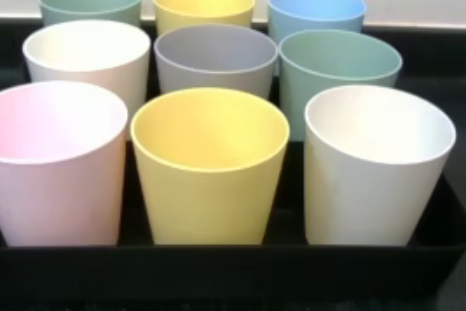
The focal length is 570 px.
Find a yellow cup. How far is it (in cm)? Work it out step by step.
Location: (208, 131)
Edge pixels: (210, 88), (210, 243)
Size in the image = 243 - 88 = 155 px
Real size ≈ 8.0 cm
Distance = focal length * real size / size in the image = 570 * 8.0 / 155 = 29.4 cm
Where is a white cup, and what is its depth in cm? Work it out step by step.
Location: (379, 140)
Edge pixels: (377, 243), (380, 87)
Size in the image = sqrt((380 - 377)^2 + (243 - 87)^2) = 156 px
Real size ≈ 8.4 cm
Distance = focal length * real size / size in the image = 570 * 8.4 / 156 = 30.7 cm
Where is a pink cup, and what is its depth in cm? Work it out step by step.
Location: (42, 131)
Edge pixels: (43, 82), (43, 245)
Size in the image = 245 - 82 = 163 px
Real size ≈ 8.3 cm
Distance = focal length * real size / size in the image = 570 * 8.3 / 163 = 29.0 cm
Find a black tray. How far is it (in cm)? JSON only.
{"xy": [135, 269], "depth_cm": 27.1}
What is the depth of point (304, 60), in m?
0.37
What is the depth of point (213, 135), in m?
0.30
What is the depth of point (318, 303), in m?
0.29
